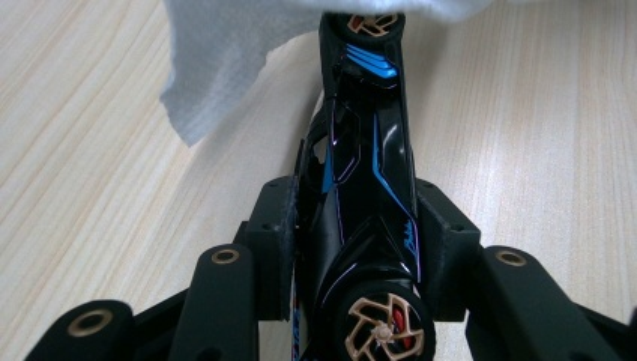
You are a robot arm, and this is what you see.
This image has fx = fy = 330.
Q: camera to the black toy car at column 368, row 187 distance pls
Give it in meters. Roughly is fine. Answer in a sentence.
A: The black toy car at column 368, row 187 has a depth from the camera of 0.08 m.
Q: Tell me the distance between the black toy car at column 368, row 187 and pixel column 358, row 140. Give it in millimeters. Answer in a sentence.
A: Between the black toy car at column 368, row 187 and pixel column 358, row 140, the distance is 12 mm.
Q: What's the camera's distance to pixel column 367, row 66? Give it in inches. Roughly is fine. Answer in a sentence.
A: From where the picture was taken, pixel column 367, row 66 is about 4 in away.
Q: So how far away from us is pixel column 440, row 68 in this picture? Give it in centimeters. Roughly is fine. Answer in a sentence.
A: Pixel column 440, row 68 sits 17 cm from the camera.
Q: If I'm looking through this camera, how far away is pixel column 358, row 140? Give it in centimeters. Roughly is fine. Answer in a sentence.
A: Pixel column 358, row 140 sits 8 cm from the camera.
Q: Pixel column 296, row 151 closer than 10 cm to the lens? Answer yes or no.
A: No
